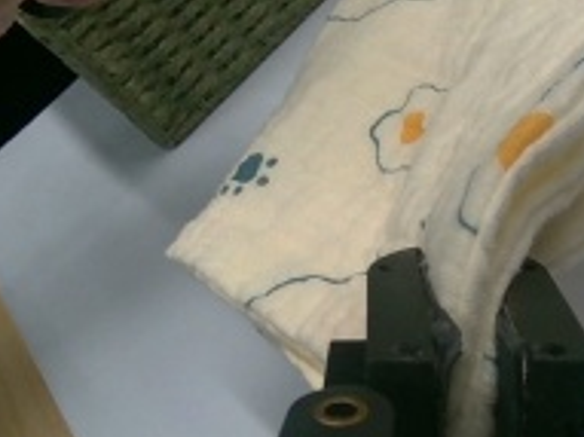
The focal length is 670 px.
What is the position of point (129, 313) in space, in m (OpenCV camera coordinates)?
(-0.077, 0.047, 0.337)

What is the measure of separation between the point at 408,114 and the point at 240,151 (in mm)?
212

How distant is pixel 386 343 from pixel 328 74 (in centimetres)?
12.4

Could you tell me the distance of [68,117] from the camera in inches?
20.44

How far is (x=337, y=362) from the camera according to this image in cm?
8.7

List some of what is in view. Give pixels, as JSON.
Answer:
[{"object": "cloth", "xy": [542, 84]}]

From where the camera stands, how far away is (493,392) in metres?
0.083

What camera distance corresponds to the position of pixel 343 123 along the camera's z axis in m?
0.179

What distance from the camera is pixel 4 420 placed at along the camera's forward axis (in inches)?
13.85

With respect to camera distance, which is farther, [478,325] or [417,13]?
[417,13]

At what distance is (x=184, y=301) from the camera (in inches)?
12.58

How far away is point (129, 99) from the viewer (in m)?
0.389

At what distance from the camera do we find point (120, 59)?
0.378 metres

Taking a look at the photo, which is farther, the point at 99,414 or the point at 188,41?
the point at 188,41

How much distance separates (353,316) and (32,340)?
28.0 cm

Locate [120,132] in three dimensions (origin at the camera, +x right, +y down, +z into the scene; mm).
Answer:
(-108, -55, 458)

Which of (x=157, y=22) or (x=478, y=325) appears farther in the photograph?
(x=157, y=22)

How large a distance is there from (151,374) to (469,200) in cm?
23.7
